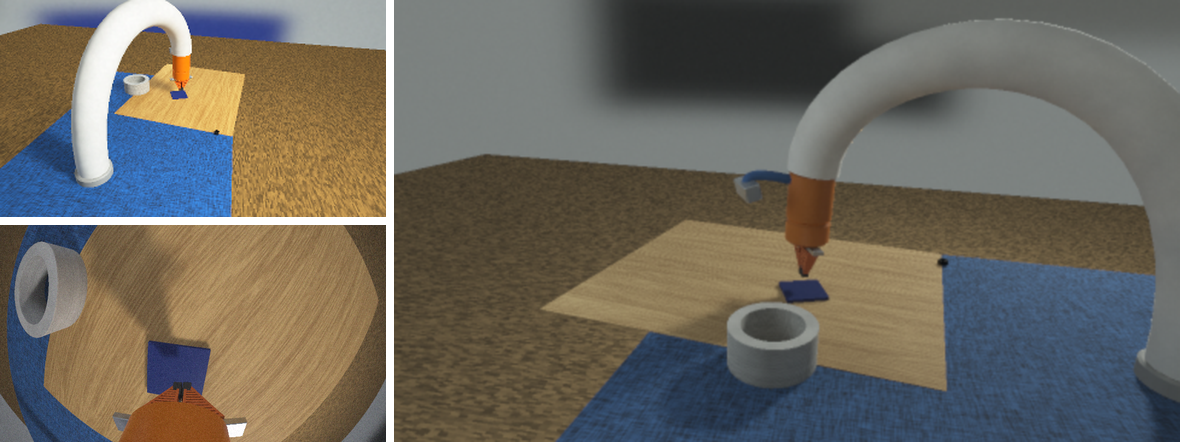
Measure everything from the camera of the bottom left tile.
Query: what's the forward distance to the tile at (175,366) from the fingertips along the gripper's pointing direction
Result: Roughly 2.0 cm ahead of the tips.
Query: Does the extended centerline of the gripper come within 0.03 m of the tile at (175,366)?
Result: yes
